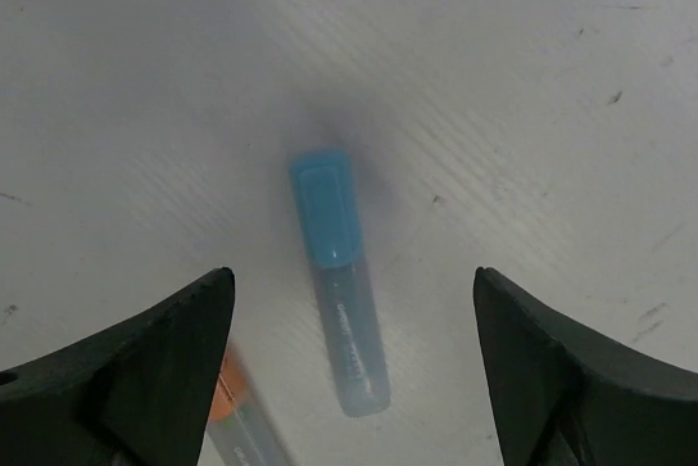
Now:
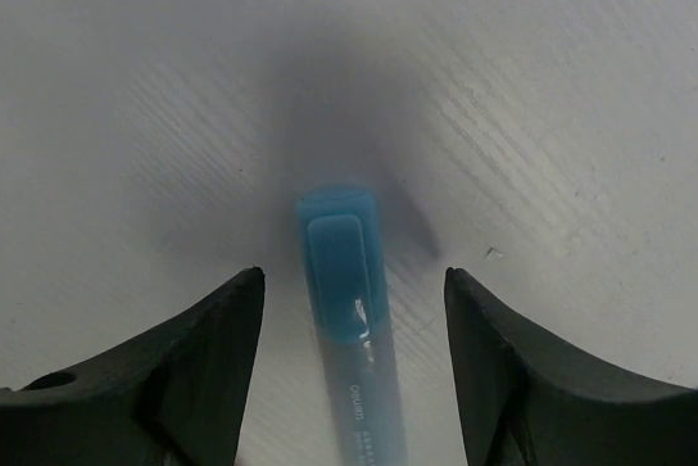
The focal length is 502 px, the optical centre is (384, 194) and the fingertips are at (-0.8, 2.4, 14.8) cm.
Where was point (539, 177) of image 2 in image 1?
[466, 140]
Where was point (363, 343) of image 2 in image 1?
[345, 269]
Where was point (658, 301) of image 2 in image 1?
[569, 232]
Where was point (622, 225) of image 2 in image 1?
[533, 173]
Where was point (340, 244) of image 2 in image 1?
[323, 188]
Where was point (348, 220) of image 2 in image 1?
[328, 170]
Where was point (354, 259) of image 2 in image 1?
[334, 200]
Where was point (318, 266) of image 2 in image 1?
[307, 204]
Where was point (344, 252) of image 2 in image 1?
[326, 194]
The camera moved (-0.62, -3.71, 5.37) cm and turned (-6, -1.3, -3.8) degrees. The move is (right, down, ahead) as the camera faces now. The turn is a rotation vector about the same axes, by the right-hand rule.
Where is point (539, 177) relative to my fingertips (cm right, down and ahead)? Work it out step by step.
Same point in image 1: (466, 140)
Lens distortion: small
Without the rotation = (466, 140) rotated by (6, 1.3, 3.8) degrees = (484, 92)
Shift in y = 92 - 177 = -85 px
Pixels from centre = 92 - 194 = -102 px
Depth = (focal length · move down - pixels from centre · move ahead) / shift = (502 · (-3.71) - (-102) · 5.37) / (-85) = (-1862.42 - (-547.74)) / (-85) = -1314.68 / (-85) = 15.5 cm
Right of the camera = (x - centre x) · depth / focal length = (539 - 384) · 15.5 / 502 = 4.8 cm
Down from the camera = (y - centre y) · depth / focal length = (177 - 194) · 15.5 / 502 = -0.5 cm
From the fingertips = (right, down, depth) - fingertips = (4.8, -0.5, 15.5) - (-0.8, 2.4, 14.8) = (5.6, -2.9, 0.7) cm
If I closed now, would that point be between the fingertips? no
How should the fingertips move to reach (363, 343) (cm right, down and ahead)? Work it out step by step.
Same point in image 1: (345, 269)
Lens distortion: small
Without the rotation = (345, 269) rotated by (6, 1.3, 3.8) degrees = (354, 214)
Shift in y = 214 - 343 = -129 px
Pixels from centre = 214 - 194 = 20 px
Depth = (focal length · move down - pixels from centre · move ahead) / shift = (502 · (-3.71) - 20 · 5.37) / (-129) = (-1862.42 - 107.4) / (-129) = -1969.82 / (-129) = 15.3 cm
Right of the camera = (x - centre x) · depth / focal length = (363 - 384) · 15.3 / 502 = -0.6 cm
Down from the camera = (y - centre y) · depth / focal length = (343 - 194) · 15.3 / 502 = 4.5 cm
From the fingertips = (right, down, depth) - fingertips = (-0.6, 4.5, 15.3) - (-0.8, 2.4, 14.8) = (0.2, 2.1, 0.5) cm
If I closed now, would that point be between the fingertips? maybe
